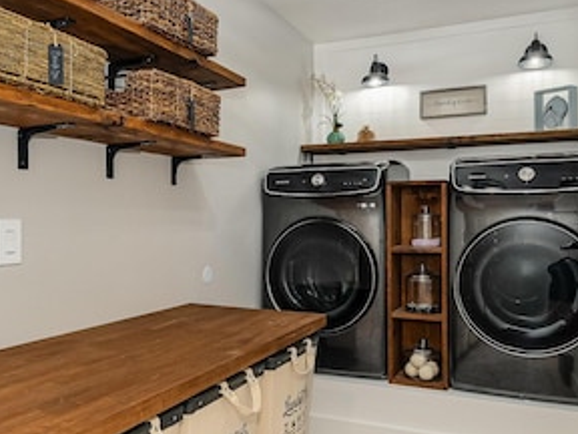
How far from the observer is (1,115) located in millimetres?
1487

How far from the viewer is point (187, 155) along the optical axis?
246cm

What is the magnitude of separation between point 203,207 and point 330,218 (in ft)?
2.49

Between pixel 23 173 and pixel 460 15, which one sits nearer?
pixel 23 173

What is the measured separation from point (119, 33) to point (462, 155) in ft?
8.23

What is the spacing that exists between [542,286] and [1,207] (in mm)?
2409

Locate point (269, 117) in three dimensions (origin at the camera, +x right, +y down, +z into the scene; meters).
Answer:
(-0.13, -0.58, 3.43)

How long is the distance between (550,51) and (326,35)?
136 centimetres

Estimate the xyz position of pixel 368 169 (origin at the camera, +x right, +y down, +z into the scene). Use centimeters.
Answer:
(40, -25, 310)

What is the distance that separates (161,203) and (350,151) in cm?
176

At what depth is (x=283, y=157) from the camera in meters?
3.66

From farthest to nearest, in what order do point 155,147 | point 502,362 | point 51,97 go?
point 502,362, point 155,147, point 51,97

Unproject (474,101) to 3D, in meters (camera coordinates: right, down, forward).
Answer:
(1.13, -0.72, 3.76)

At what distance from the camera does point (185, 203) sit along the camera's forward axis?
8.54ft

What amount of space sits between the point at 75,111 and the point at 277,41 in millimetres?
2292

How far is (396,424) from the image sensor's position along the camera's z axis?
10.1ft

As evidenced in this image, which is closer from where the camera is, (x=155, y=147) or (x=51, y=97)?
(x=51, y=97)

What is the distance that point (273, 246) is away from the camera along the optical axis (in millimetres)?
3263

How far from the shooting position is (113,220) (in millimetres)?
2119

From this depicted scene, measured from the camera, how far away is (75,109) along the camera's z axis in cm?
146

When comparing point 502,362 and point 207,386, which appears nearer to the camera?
point 207,386

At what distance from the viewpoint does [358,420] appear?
3.13 metres

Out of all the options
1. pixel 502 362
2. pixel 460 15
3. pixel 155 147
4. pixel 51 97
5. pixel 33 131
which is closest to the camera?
pixel 51 97
